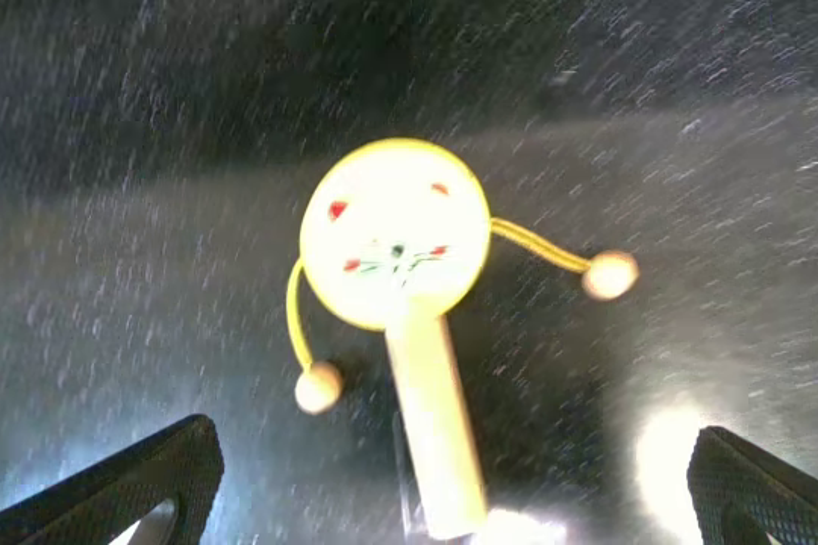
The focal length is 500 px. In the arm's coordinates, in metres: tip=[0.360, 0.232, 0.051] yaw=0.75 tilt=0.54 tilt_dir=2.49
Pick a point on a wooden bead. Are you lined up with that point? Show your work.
Wooden bead: pixel (611, 277)
Where the gripper would land: (463, 410)
Gap right in the image ~ 0.036 m
Gap up in the image ~ 0.032 m
Image right, in the arm's axes = (cos(yaw), sin(yaw)) = (cos(0.75), sin(0.75)) = (0.732, 0.682)
Image up, in the arm's axes = (-sin(yaw), cos(yaw)) = (-0.682, 0.732)
Move = gap right * image right + gap up * image up = 0.036 * (0.732, 0.682) + 0.032 * (-0.682, 0.732) = (0.005, 0.048) m
Goal = tip + move = (0.360, 0.232) + (0.005, 0.048) = (0.365, 0.280) m
Length of the move = sqrt(0.005**2 + 0.048**2) = 0.048 m
Lined up (within 0.02 m)? 0.048 >= 0.02, so no
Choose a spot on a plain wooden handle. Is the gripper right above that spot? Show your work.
Plain wooden handle: pixel (418, 339)
Where the gripper would land: (463, 410)
Gap right in the image ~ -0.010 m
Gap up in the image ~ 0.017 m
Image right, in the arm's axes = (cos(yaw), sin(yaw)) = (cos(0.75), sin(0.75)) = (0.732, 0.682)
Image up, in the arm's axes = (-sin(yaw), cos(yaw)) = (-0.682, 0.732)
Move = gap right * image right + gap up * image up = -0.010 * (0.732, 0.682) + 0.017 * (-0.682, 0.732) = (-0.019, 0.006) m
Goal = tip + move = (0.360, 0.232) + (-0.019, 0.006) = (0.341, 0.238) m
Length of the move = sqrt((-0.019)**2 + 0.006**2) = 0.01992 m
Lined up (within 0.02 m)? 0.01992 < 0.02, so yes
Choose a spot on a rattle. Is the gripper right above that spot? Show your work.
Rattle: pixel (399, 227)
Where the gripper would land: (463, 410)
Gap right in the image ~ -0.016 m
Gap up in the image ~ 0.043 m
Image right, in the arm's axes = (cos(yaw), sin(yaw)) = (cos(0.75), sin(0.75)) = (0.732, 0.682)
Image up, in the arm's axes = (-sin(yaw), cos(yaw)) = (-0.682, 0.732)
Move = gap right * image right + gap up * image up = -0.016 * (0.732, 0.682) + 0.043 * (-0.682, 0.732) = (-0.041, 0.021) m
Goal = tip + move = (0.360, 0.232) + (-0.041, 0.021) = (0.319, 0.253) m
Length of the move = sqrt((-0.041)**2 + 0.021**2) = 0.046 m
Lined up (within 0.02 m)? 0.046 >= 0.02, so no
